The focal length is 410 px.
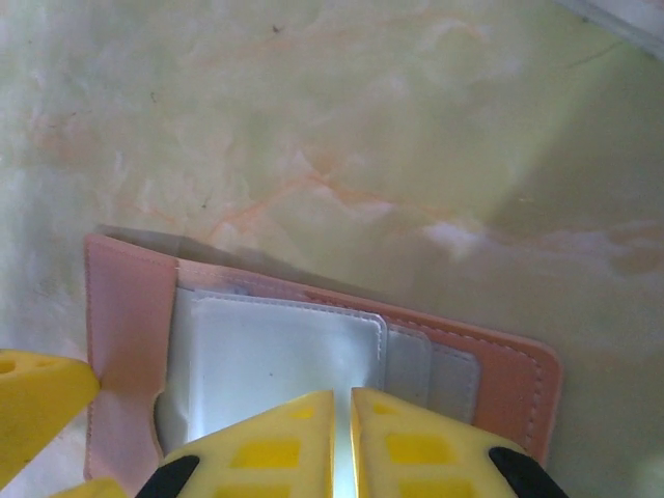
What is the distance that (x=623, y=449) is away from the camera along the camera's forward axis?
2.87 inches

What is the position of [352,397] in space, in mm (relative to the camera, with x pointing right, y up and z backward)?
(4, -31, -85)

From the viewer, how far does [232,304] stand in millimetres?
118

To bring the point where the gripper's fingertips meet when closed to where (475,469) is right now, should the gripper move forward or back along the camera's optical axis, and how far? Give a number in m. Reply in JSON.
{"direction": "back", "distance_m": 0.035}

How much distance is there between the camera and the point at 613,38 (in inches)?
2.73

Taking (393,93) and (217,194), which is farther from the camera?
(217,194)

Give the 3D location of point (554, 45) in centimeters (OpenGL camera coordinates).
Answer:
(4.1, 3.8, -7.4)

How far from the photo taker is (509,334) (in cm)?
8.1

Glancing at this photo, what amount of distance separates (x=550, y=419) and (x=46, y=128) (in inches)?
8.19

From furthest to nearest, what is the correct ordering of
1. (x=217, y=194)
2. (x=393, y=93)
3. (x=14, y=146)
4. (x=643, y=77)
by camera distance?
(x=14, y=146) → (x=217, y=194) → (x=393, y=93) → (x=643, y=77)

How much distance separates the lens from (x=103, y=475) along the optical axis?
0.543 feet

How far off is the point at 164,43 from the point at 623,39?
4.88 inches

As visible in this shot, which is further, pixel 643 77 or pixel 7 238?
pixel 7 238

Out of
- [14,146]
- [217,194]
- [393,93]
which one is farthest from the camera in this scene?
[14,146]

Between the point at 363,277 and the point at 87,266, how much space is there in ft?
0.407

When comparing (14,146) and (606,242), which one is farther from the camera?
(14,146)

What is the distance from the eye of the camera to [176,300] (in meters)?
0.131

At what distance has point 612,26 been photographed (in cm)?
6.9

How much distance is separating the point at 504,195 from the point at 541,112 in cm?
1.7

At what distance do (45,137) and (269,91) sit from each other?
4.91 inches

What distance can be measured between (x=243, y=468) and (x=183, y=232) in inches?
3.41

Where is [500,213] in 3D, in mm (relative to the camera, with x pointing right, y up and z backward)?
(33, 7, -81)

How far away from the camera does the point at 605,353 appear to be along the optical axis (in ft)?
0.240

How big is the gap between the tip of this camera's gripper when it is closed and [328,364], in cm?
1.2

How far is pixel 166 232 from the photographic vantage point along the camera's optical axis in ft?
0.441

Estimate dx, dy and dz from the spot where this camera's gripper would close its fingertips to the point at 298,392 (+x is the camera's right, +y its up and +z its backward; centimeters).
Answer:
(-1.1, -0.1, -1.4)

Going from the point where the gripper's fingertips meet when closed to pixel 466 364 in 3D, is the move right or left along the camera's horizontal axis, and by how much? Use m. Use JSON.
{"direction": "right", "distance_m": 0.026}
